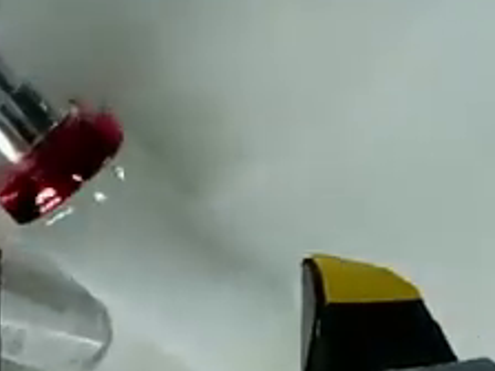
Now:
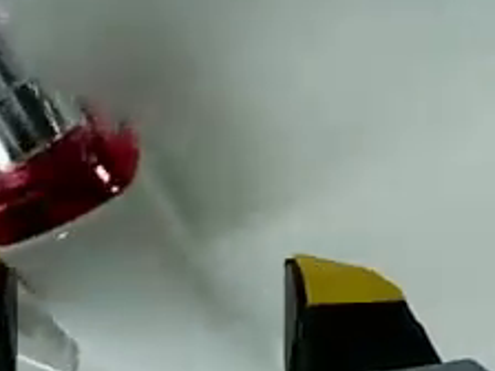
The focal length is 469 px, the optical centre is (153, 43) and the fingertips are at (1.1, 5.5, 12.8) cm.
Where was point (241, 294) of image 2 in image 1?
[242, 243]
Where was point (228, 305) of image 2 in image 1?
[233, 255]
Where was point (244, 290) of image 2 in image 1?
[243, 239]
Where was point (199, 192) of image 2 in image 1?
[184, 156]
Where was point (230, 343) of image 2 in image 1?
[243, 292]
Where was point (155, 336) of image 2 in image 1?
[173, 295]
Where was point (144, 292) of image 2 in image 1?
[154, 254]
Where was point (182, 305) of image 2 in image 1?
[192, 262]
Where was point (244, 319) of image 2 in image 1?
[250, 267]
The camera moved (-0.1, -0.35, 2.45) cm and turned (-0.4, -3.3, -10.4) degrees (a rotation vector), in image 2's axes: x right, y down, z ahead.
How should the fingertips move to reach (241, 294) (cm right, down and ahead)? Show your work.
Same point in image 1: (242, 243)
Lens distortion: too large to triangulate
Estimated depth ≈ 13.8 cm
Right of the camera ≈ 3.0 cm
Down from the camera ≈ 8.4 cm
Offset = (right, down, depth) − fingertips = (3.0, 8.4, 13.8) − (1.1, 5.5, 12.8) = (1.9, 2.9, 1.0) cm
Would the fingertips close on that exact spot? no
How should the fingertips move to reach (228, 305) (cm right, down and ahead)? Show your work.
Same point in image 1: (233, 255)
Lens distortion: too large to triangulate
Estimated depth ≈ 13.9 cm
Right of the camera ≈ 2.5 cm
Down from the camera ≈ 8.9 cm
Offset = (right, down, depth) − fingertips = (2.5, 8.9, 13.9) − (1.1, 5.5, 12.8) = (1.4, 3.4, 1.1) cm
Would the fingertips close on that exact spot? no
